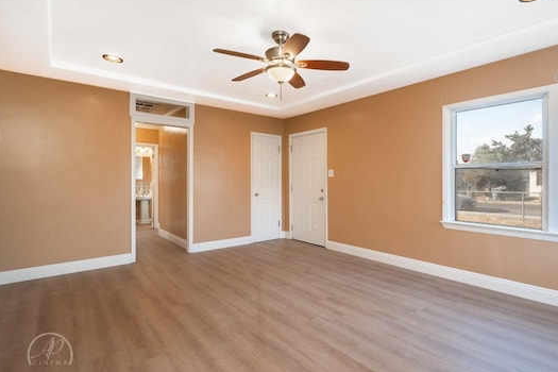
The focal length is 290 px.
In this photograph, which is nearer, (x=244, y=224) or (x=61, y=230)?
(x=61, y=230)

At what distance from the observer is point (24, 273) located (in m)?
3.93

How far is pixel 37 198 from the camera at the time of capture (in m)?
4.00

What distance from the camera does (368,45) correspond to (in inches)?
116

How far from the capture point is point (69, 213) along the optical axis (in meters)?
4.20

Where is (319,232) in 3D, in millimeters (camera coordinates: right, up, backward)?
(807, -895, -5487)

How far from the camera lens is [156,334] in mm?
2500

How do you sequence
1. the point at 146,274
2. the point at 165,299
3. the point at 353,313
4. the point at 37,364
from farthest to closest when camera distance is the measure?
the point at 146,274 > the point at 165,299 > the point at 353,313 > the point at 37,364

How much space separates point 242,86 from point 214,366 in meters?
3.62

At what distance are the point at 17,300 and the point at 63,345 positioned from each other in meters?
1.44

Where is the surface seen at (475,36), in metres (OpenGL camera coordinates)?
(1.96, 1.48, -2.67)

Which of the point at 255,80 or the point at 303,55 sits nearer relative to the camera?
the point at 303,55

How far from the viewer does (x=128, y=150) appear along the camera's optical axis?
15.1ft

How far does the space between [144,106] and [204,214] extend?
2.08 meters

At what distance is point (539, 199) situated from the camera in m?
2.81

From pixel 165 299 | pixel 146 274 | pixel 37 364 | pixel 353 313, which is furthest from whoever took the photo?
pixel 146 274

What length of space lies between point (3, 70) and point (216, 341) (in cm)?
418

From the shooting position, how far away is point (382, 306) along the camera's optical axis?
2.81 metres

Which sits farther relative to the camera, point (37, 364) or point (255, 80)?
point (255, 80)

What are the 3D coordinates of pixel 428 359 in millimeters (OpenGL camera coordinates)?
(1084, -1249, -1967)

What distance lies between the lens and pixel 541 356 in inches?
75.1

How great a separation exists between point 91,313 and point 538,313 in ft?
14.1

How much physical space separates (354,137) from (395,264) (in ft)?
6.97
